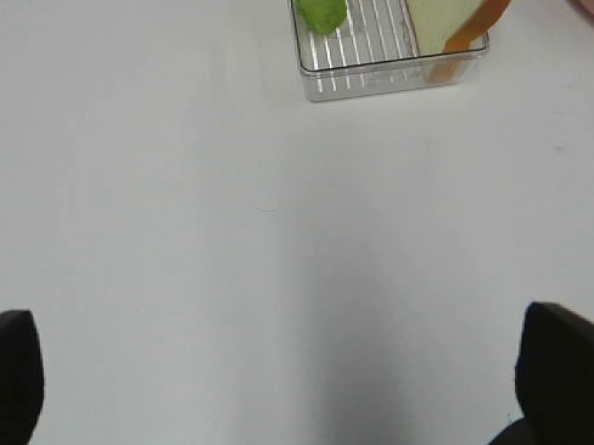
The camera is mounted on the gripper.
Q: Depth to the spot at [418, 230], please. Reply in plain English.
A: About 416 millimetres.
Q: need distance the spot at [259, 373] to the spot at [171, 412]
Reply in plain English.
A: About 60 millimetres, straight-line.
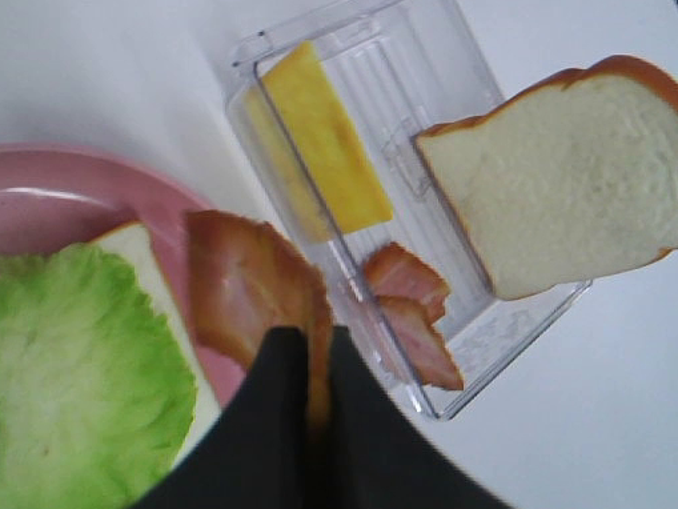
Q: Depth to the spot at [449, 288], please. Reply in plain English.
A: About 371 millimetres.
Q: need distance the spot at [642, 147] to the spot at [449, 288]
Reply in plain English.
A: About 122 millimetres, straight-line.
